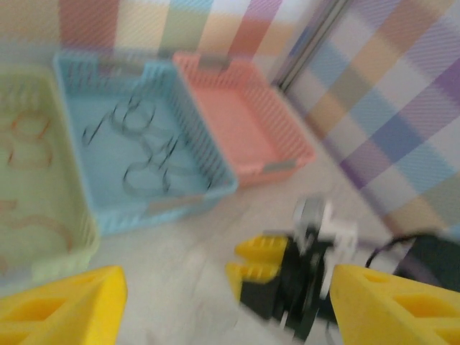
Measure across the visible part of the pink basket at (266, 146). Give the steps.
Real size ≈ 29.7 cm
Edges: (217, 59), (282, 178)
Size in the image = √((282 - 217)² + (178 - 59)²) = 136 px
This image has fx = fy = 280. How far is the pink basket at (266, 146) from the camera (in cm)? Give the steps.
Distance = focal length · real size / size in the image = 280 · 29.7 / 136 = 61.1 cm
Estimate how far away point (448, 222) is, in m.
0.61
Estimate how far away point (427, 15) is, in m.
0.57
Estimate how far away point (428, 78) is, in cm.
59.1
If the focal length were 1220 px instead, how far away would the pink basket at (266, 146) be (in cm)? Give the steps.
Distance = focal length · real size / size in the image = 1220 · 29.7 / 136 = 266.4 cm
